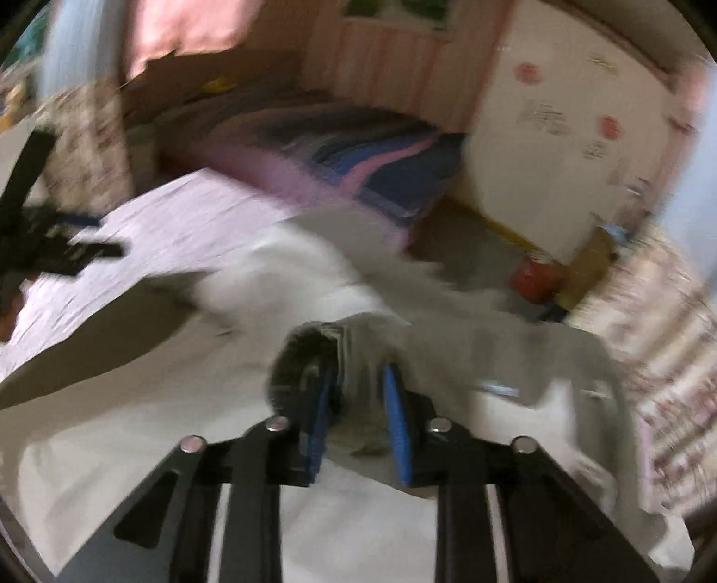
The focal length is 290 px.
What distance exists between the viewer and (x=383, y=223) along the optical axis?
118.0cm

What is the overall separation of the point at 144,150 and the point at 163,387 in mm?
2219

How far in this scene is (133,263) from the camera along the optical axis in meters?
0.289

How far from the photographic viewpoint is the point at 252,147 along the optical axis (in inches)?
49.60

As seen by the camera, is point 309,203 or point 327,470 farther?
point 309,203

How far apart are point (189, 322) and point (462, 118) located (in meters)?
3.002

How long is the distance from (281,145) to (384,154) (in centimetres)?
50.7

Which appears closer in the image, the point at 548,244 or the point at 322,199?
the point at 322,199

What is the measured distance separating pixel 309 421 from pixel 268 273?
0.677ft

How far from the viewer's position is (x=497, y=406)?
0.226 metres

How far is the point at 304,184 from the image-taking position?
125.9 cm

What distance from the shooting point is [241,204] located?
42.3cm

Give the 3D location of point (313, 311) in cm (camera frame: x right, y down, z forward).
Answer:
(-4.1, 1.8, 25.8)

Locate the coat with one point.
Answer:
(472, 348)

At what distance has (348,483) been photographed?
6.95 inches

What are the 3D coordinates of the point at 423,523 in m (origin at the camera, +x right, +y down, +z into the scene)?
(0.051, 0.178, 0.160)

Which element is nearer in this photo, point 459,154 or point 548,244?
point 459,154

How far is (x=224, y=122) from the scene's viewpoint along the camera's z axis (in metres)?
1.366
